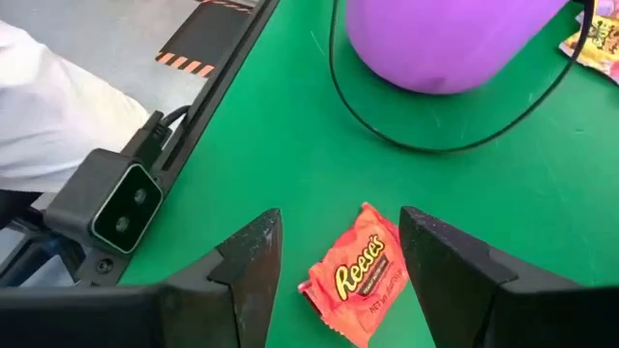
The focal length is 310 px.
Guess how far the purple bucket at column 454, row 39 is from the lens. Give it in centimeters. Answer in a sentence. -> The distance from the camera to the purple bucket at column 454, row 39 is 21.0 centimetres.
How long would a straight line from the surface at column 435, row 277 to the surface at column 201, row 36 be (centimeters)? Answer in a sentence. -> Between the surface at column 435, row 277 and the surface at column 201, row 36, the distance is 160.9 centimetres.
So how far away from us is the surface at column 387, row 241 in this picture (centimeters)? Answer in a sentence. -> The z-distance from the camera to the surface at column 387, row 241 is 20.4 centimetres.
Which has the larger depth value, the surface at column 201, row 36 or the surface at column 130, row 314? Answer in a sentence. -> Ranking the surface at column 201, row 36 and the surface at column 130, row 314 by depth, the farther comes out as the surface at column 201, row 36.
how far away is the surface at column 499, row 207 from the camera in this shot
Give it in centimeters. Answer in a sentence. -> The surface at column 499, row 207 has a depth from the camera of 23.8 centimetres.
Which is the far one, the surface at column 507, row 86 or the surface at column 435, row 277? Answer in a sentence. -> Comparing how far the surface at column 507, row 86 and the surface at column 435, row 277 are from the camera, the farther is the surface at column 507, row 86.
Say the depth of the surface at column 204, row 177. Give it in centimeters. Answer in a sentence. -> In this image, the depth of the surface at column 204, row 177 is roughly 22.6 centimetres.
